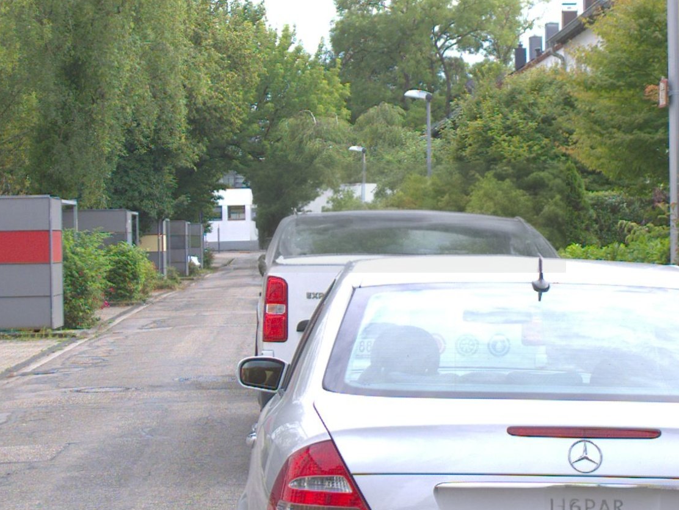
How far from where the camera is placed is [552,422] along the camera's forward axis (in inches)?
218

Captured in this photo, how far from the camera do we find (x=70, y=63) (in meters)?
48.4

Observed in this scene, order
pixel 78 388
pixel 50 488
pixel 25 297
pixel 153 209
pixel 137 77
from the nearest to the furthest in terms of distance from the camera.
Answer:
pixel 50 488 → pixel 78 388 → pixel 25 297 → pixel 137 77 → pixel 153 209

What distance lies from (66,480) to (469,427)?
8.46 m

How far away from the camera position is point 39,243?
34813mm

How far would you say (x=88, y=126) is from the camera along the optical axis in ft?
166

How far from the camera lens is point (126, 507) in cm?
1187

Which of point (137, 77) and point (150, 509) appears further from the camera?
point (137, 77)

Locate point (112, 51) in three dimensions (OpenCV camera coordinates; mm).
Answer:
(-5348, -4765, 49045)

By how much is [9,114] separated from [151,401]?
31.6 meters

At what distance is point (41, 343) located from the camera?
106ft

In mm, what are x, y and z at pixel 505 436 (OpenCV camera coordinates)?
(430, 466, 5453)

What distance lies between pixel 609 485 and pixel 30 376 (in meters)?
20.7

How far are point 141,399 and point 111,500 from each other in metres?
7.84

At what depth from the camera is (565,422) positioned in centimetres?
543

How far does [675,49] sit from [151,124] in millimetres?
34987

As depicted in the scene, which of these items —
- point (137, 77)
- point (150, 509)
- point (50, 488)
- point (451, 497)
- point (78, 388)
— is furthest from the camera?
point (137, 77)

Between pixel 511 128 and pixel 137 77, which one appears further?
pixel 137 77

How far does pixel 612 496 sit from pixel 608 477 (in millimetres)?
80

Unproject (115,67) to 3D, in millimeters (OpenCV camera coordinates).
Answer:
(-5215, -4334, 48620)

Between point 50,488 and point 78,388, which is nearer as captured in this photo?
point 50,488

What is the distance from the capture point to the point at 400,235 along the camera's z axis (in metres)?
13.1

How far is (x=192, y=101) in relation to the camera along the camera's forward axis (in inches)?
2071
